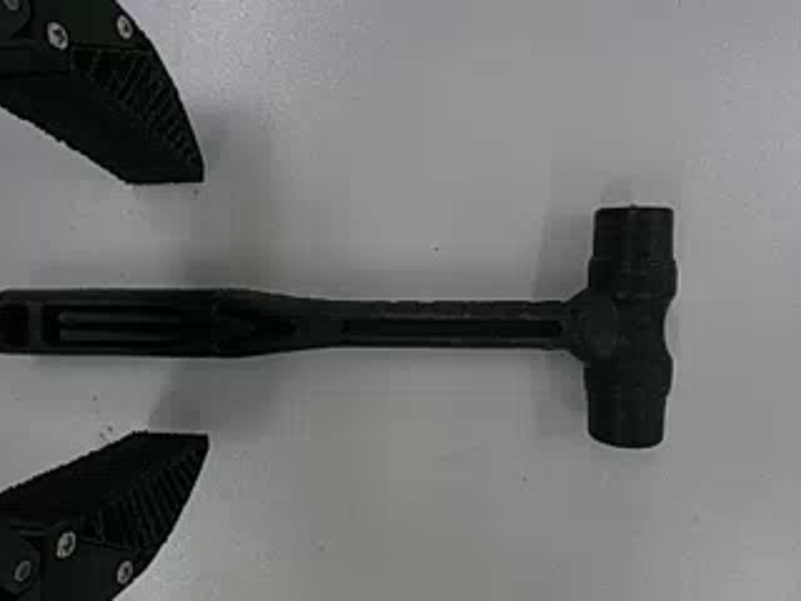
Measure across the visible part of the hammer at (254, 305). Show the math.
True size ≈ 19.5 cm
Opposite edges: (7, 292), (664, 328)
Size in the image = √((664 - 7)² + (328 - 292)²) = 658 px
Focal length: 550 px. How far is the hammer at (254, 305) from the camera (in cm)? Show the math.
Depth = focal length × true size / size in the image = 550 × 19.5 / 658 = 16.3 cm
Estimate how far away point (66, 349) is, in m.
0.163
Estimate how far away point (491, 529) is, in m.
0.184
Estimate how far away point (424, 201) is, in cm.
17.1
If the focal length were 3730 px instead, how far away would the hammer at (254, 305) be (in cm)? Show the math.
Depth = focal length × true size / size in the image = 3730 × 19.5 / 658 = 110.5 cm
